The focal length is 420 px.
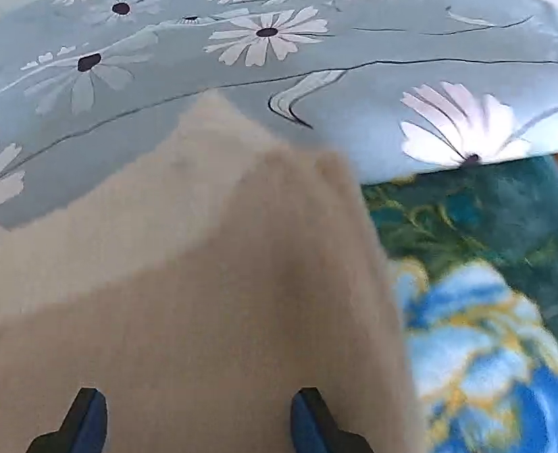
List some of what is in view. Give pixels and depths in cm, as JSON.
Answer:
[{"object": "folded beige sweater", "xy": [184, 300], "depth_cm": 14.9}]

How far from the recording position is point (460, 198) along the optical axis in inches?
12.25

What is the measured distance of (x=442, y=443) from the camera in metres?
0.197

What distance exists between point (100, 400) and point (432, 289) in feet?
0.727

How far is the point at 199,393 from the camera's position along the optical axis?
0.404 ft

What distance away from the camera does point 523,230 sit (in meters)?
0.289

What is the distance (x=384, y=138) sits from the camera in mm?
294

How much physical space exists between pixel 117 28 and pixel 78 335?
1.844 feet

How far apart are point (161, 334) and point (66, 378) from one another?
0.043m

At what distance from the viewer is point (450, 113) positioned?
30.0cm

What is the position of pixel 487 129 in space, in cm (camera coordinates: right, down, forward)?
(16.9, -8.1, 30.0)

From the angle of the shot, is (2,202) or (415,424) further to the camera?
(2,202)

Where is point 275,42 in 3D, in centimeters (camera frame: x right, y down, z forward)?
(0.4, -18.9, 40.0)

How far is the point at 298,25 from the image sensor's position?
430mm

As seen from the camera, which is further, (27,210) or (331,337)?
(27,210)

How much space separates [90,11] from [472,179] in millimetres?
742

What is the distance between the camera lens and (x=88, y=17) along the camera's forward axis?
0.657 meters

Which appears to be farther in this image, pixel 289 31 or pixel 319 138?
pixel 289 31
